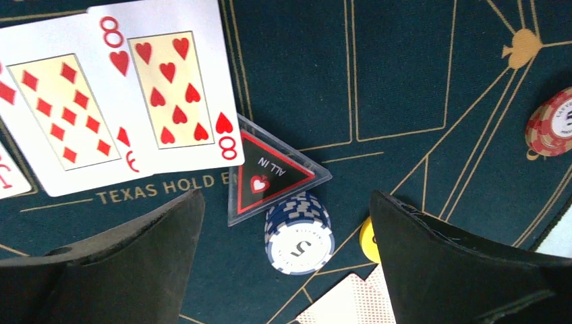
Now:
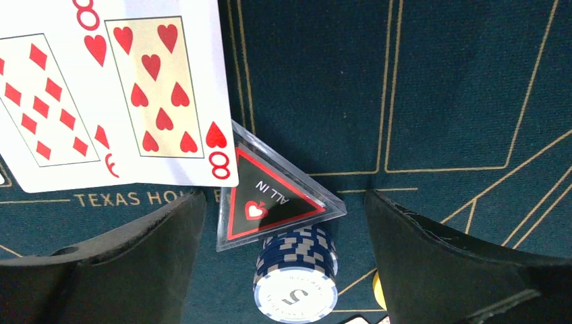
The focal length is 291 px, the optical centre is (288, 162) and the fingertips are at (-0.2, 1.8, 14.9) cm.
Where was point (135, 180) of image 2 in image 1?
[153, 172]
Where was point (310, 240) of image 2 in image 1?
[307, 202]
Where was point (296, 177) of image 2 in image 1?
[288, 152]
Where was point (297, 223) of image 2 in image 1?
[294, 191]
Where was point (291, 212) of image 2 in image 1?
[288, 182]
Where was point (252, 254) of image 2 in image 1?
[259, 223]
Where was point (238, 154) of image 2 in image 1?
[242, 137]
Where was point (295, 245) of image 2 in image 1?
[295, 206]
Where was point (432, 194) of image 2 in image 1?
[394, 155]
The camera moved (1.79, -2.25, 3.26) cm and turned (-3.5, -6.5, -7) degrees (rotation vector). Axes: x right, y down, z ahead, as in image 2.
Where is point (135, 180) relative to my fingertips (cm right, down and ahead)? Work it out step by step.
In image 1: (153, 172)
Lens distortion: small
Without the rotation = (153, 172) rotated by (3.5, 6.5, 7) degrees = (192, 140)
Disparity in x = 192 - 135 = 57 px
Pixels from centre = 192 - 288 = -96 px
Depth = (focal length · move right - pixels from centre · move ahead) / disparity = (291 · 1.79 - (-96) · 3.26) / 57 = (520.89 - (-312.96)) / 57 = 833.85 / 57 = 14.6 cm
Right of the camera = (x - centre x) · depth / focal length = (135 - 288) · 14.6 / 291 = -7.7 cm
Down from the camera = (y - centre y) · depth / focal length = (180 - 162) · 14.6 / 291 = 0.9 cm
From the fingertips = (right, down, depth) - fingertips = (-7.7, 0.9, 14.6) - (-0.2, 1.8, 14.9) = (-7.5, -0.9, -0.3) cm
Between the fingers? no
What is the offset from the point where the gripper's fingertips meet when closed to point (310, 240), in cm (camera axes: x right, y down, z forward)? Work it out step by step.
In image 1: (307, 202)
Lens distortion: small
Without the rotation = (307, 202) rotated by (3.5, 6.5, 7) degrees = (336, 188)
Disparity in y = 188 - 240 = -52 px
Pixels from centre = 188 - 162 = 26 px
Depth = (focal length · move down - pixels from centre · move ahead) / disparity = (291 · (-2.25) - 26 · 3.26) / (-52) = (-654.75 - 84.76) / (-52) = -739.51 / (-52) = 14.2 cm
Right of the camera = (x - centre x) · depth / focal length = (310 - 288) · 14.2 / 291 = 1.1 cm
Down from the camera = (y - centre y) · depth / focal length = (240 - 162) · 14.2 / 291 = 3.8 cm
From the fingertips = (right, down, depth) - fingertips = (1.1, 3.8, 14.2) - (-0.2, 1.8, 14.9) = (1.3, 2.0, -0.7) cm
Between the fingers? yes
